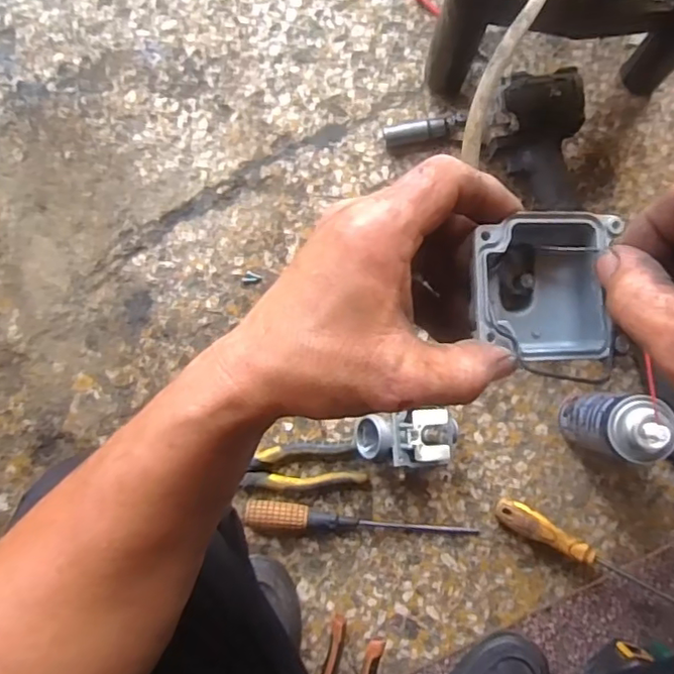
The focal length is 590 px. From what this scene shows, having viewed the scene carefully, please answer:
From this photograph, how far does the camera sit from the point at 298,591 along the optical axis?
65.1 cm

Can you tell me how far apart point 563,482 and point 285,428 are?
0.31 meters

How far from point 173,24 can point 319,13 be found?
176 millimetres

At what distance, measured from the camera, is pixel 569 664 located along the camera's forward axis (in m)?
0.62

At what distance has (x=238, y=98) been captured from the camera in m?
0.69

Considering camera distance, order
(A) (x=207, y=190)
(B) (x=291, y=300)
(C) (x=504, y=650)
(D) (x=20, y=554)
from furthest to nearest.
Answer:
(A) (x=207, y=190), (C) (x=504, y=650), (D) (x=20, y=554), (B) (x=291, y=300)

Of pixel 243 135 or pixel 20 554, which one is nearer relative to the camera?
pixel 20 554

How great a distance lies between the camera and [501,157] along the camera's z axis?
0.62m

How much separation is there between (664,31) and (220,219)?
49.4 centimetres

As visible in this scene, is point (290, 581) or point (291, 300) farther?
point (290, 581)

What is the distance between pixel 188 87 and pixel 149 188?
0.423 feet

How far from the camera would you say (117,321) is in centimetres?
69.0

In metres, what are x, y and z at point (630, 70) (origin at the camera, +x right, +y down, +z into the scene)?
(0.323, -0.294, 0.648)

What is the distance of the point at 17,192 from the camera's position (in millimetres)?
702

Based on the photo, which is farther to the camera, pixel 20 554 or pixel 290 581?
pixel 290 581

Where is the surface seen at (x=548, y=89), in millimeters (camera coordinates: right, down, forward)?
(216, -253, 600)

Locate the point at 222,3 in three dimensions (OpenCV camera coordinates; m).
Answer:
(-0.136, -0.397, 0.700)

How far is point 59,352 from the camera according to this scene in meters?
0.69

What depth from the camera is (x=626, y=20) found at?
551mm

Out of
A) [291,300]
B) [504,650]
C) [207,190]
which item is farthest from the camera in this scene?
[207,190]

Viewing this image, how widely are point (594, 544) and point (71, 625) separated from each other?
0.55m

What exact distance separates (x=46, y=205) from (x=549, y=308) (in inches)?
25.11

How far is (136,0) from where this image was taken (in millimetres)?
708
